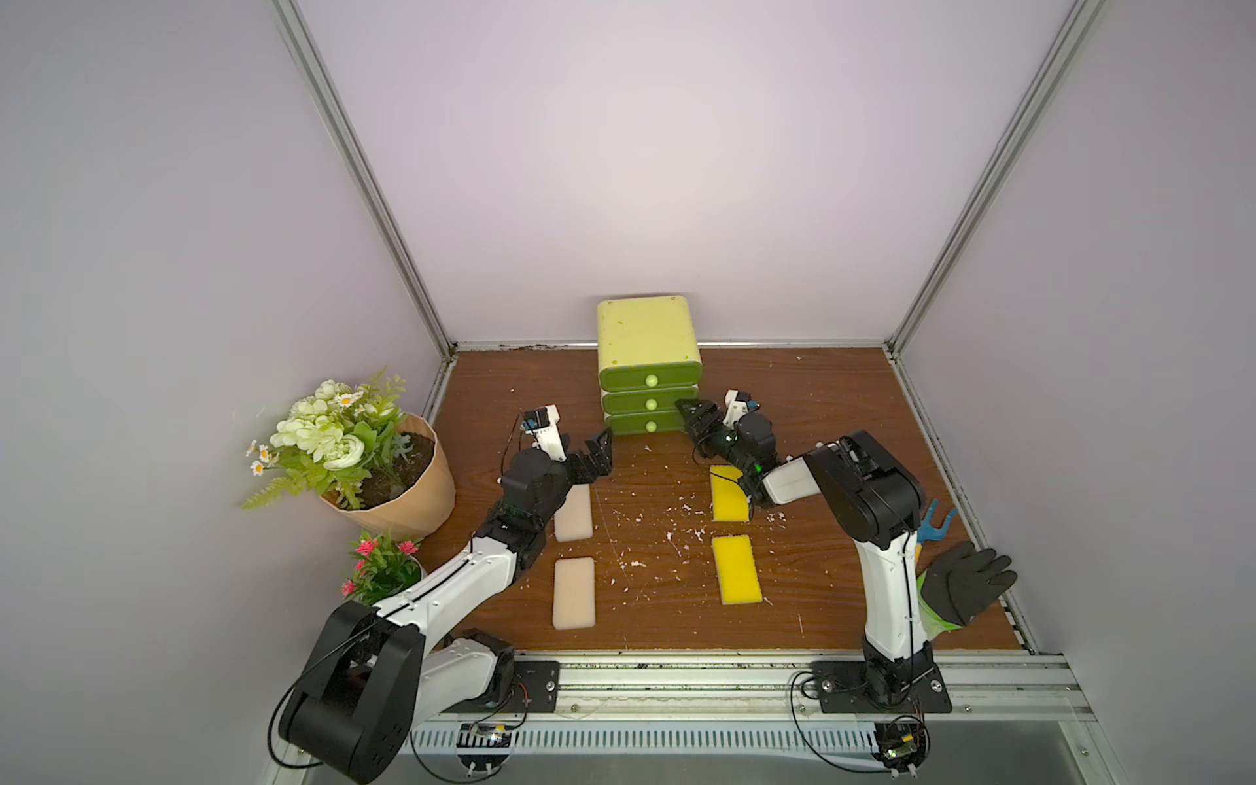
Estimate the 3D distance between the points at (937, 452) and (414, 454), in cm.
111.6
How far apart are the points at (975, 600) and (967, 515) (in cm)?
21.7
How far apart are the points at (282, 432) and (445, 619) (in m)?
0.386
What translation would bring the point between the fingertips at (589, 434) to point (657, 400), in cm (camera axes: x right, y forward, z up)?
12.5, 12.2, 5.8
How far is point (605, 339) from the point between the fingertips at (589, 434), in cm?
20.2
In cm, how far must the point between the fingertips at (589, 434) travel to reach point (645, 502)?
21.2
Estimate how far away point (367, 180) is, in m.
0.902
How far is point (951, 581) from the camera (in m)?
0.844
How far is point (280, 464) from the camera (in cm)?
65.3
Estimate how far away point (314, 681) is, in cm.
42.0
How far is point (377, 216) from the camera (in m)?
0.955
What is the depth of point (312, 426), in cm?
67.0
